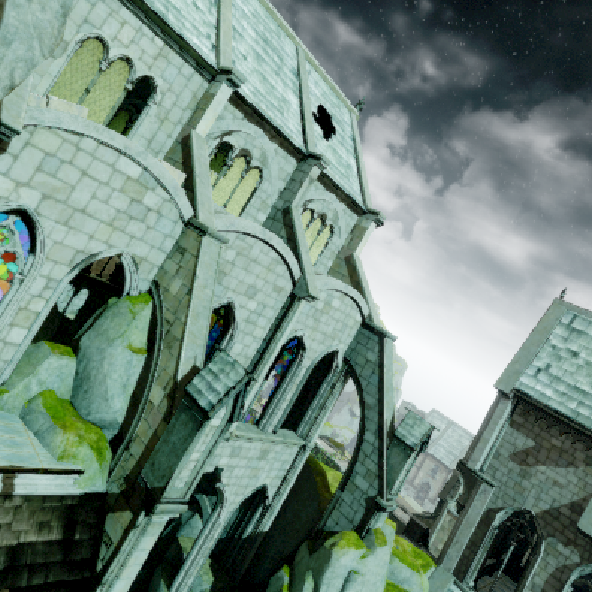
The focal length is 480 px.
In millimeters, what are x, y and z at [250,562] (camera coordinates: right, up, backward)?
(-2094, -12039, -23972)

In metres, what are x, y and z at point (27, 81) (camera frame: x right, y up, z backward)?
(-6.08, 4.89, -10.30)

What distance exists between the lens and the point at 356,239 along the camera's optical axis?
25.1m

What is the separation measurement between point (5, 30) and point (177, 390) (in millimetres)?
8597

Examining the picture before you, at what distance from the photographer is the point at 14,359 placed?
496 inches

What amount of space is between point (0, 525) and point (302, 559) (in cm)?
1313

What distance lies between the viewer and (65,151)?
11170mm

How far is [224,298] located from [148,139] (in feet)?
19.8

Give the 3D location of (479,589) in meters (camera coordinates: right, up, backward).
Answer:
(9.20, -14.45, -26.21)

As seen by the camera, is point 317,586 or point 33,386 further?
point 317,586

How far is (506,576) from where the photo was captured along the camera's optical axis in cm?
3041

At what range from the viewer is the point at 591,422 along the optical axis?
2151 cm

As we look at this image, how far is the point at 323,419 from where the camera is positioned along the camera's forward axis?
76.7ft

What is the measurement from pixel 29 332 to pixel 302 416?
14.1 metres

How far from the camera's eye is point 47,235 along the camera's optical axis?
11.8 meters

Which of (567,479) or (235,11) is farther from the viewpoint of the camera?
(567,479)

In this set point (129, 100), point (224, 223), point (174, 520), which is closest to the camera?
point (224, 223)

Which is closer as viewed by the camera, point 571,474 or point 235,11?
point 235,11

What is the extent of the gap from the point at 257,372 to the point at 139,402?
223 inches

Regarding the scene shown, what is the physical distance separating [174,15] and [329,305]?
1279cm

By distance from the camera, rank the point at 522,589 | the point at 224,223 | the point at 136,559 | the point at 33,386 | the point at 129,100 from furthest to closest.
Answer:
the point at 129,100
the point at 522,589
the point at 224,223
the point at 33,386
the point at 136,559

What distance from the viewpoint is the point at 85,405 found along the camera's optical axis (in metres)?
13.3

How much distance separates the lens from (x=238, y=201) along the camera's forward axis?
31258 millimetres
